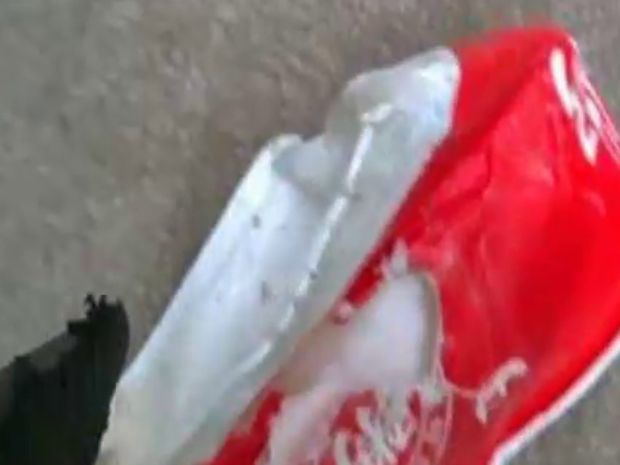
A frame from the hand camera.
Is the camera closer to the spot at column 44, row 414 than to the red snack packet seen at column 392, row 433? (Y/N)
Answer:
Y
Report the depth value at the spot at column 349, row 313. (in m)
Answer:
0.144 m
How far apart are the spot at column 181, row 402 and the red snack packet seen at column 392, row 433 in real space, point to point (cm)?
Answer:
4.3 cm
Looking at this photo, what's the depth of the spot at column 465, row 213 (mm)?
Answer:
148 mm
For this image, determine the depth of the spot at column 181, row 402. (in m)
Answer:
0.136 m
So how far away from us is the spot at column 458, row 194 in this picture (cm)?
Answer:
14.8 cm
